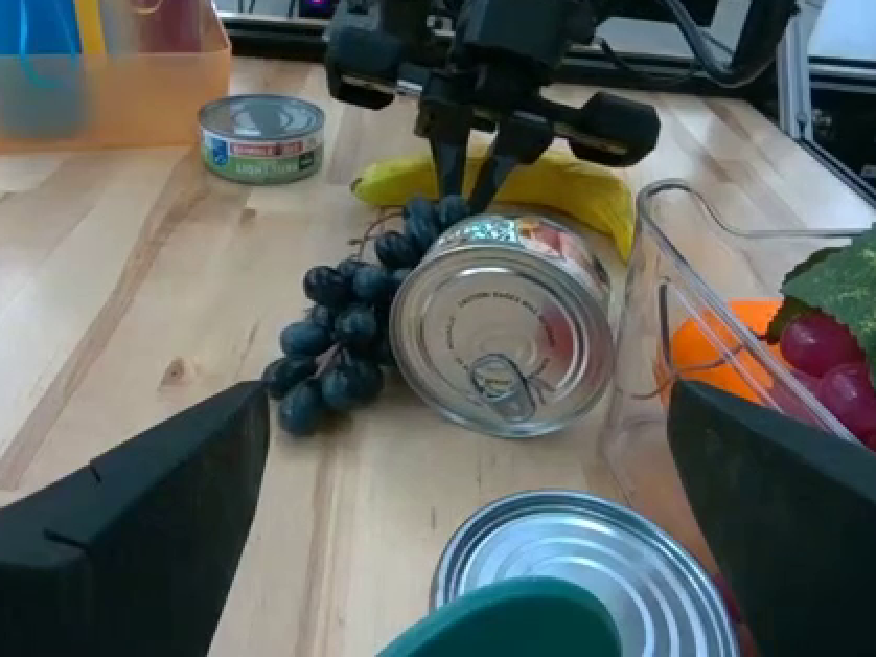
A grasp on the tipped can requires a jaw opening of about 8.2 cm.
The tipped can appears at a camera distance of 24.8 cm.
